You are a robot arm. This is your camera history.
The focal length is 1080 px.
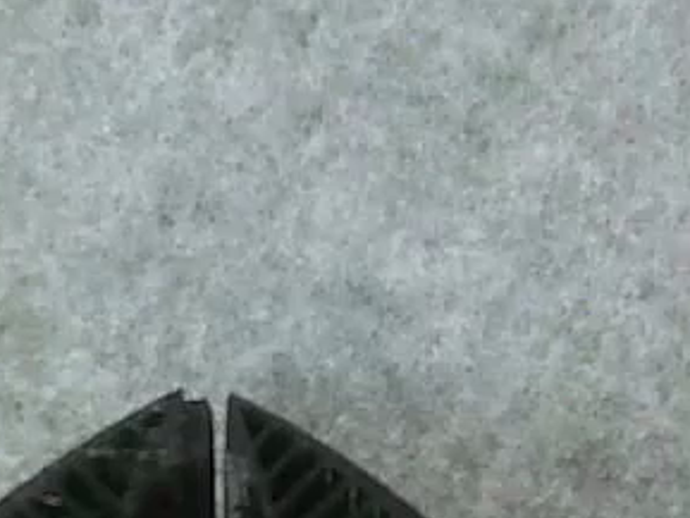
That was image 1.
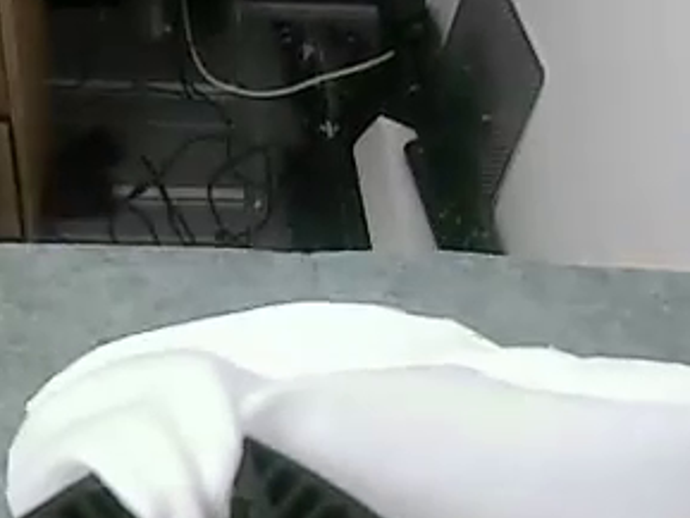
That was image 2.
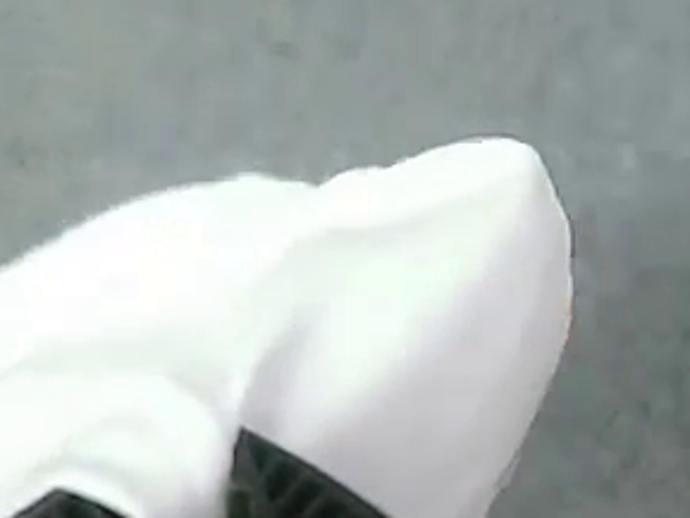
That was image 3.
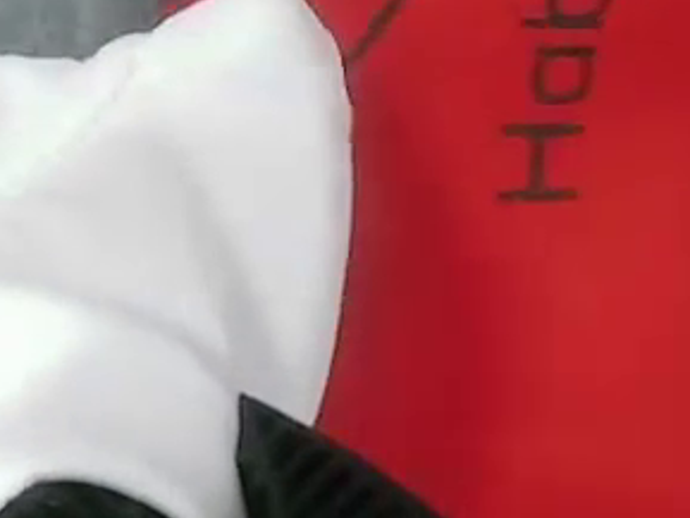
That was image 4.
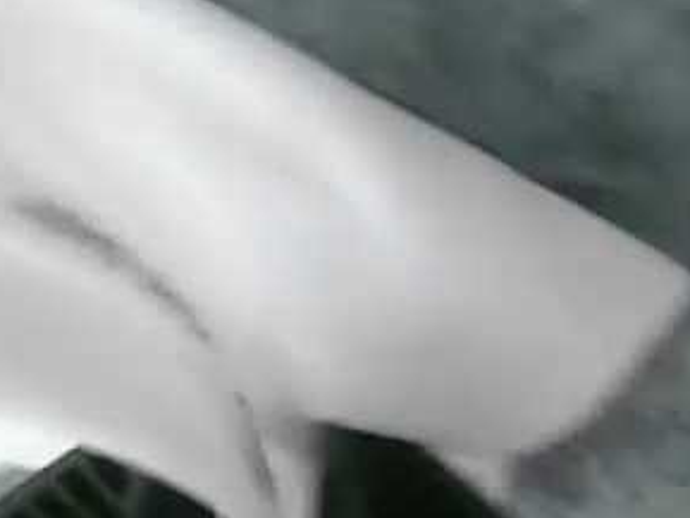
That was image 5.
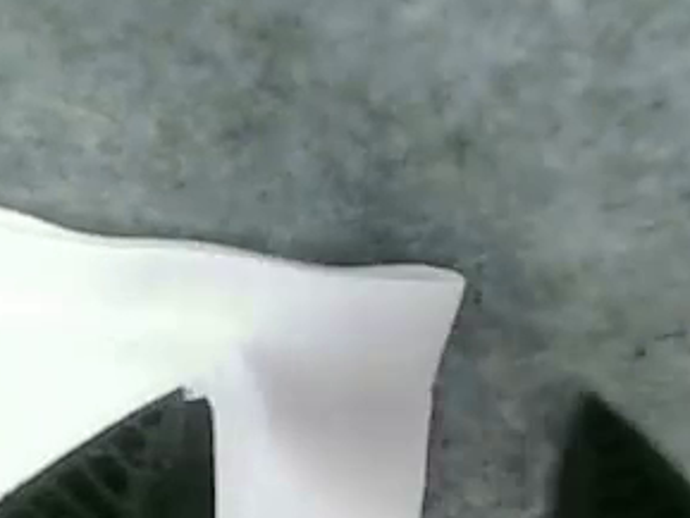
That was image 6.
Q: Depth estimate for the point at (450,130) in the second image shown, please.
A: 141.0 cm
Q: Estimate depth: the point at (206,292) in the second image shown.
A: 50.5 cm
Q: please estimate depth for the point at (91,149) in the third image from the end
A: 16.8 cm
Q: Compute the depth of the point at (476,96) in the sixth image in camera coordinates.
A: 11.6 cm
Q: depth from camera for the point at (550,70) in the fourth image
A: 22.0 cm
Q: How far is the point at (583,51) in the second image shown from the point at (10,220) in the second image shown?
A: 73.6 cm
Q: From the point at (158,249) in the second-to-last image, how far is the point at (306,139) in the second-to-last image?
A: 2.5 cm
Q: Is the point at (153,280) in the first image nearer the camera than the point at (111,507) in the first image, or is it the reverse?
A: the point at (111,507) in the first image
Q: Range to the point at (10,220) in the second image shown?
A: 136.9 cm
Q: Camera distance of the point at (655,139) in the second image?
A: 94.8 cm
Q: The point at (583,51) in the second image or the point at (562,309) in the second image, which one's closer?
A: the point at (562,309) in the second image
